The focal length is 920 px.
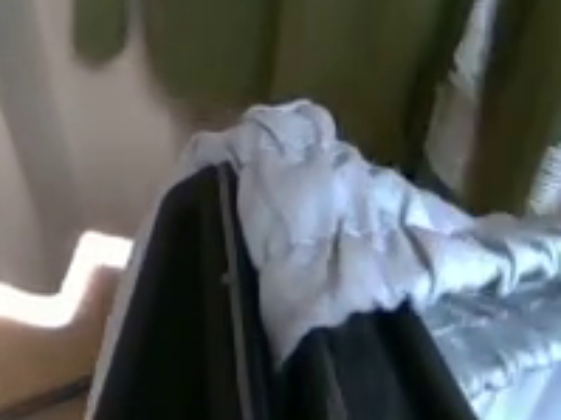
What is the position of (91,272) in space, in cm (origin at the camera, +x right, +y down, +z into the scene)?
(-26.3, 8.5, 124.6)

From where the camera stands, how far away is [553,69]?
0.631 metres

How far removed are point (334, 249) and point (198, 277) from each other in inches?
0.59

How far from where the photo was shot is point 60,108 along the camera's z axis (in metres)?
1.011

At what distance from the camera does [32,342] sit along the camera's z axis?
118.6cm

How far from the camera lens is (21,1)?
34.62 inches

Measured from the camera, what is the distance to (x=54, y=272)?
1172 millimetres

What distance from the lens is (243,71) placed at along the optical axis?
2.685 ft

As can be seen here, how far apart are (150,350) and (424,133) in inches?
26.70

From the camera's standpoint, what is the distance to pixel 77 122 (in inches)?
40.70

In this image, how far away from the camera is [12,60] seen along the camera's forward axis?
90.3 cm

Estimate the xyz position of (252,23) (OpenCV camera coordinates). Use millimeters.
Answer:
(-27, -154, 772)

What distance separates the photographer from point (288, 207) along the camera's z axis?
0.338 feet

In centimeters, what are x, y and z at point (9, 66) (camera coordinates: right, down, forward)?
(-27.4, -14.4, 90.7)
